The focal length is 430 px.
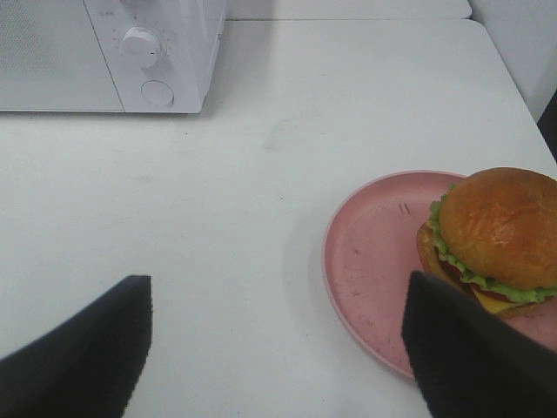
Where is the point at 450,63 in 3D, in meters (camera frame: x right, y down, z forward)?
(0.236, -0.177, 0.602)

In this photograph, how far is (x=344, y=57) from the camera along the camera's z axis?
1.999 ft

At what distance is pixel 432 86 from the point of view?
0.57 m

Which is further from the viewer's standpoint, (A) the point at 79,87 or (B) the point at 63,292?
(A) the point at 79,87

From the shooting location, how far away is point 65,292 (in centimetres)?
37.8

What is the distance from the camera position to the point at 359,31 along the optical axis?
650mm

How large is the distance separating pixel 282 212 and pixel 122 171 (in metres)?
0.18

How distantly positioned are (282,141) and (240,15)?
288mm

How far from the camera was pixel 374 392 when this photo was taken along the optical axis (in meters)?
0.32

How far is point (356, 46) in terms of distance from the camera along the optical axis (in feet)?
2.05

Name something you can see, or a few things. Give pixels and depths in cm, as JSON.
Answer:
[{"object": "burger", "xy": [496, 236], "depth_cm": 30.6}, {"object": "round pink plate", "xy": [374, 252], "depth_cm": 40.1}]

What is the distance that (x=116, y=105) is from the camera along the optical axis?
0.51 metres

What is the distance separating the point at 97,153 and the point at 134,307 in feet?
1.42

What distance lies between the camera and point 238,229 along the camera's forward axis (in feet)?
1.38

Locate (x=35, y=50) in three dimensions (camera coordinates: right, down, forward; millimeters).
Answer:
(-256, -148, 462)

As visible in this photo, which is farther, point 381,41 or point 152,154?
point 381,41

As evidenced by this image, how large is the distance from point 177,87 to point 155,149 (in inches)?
2.94

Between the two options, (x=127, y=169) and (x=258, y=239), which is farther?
(x=127, y=169)
